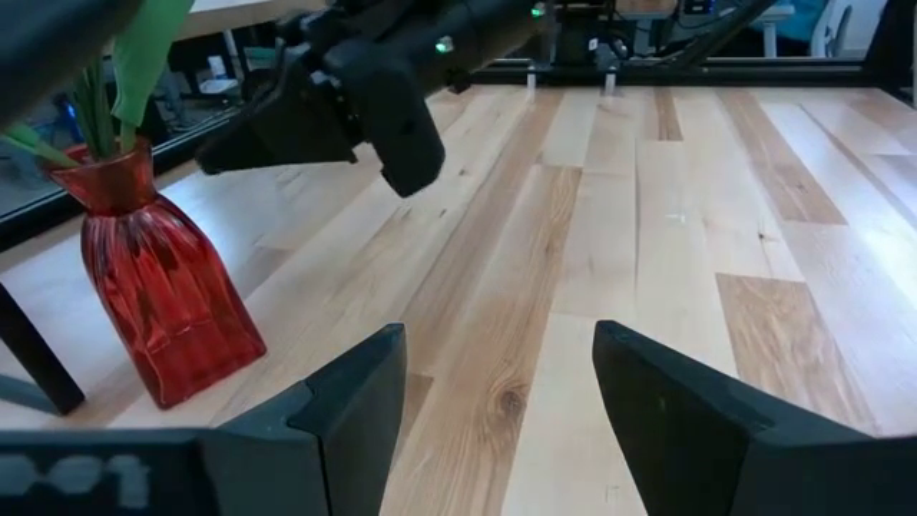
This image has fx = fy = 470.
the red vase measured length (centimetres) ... 10.5
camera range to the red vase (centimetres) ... 19.6
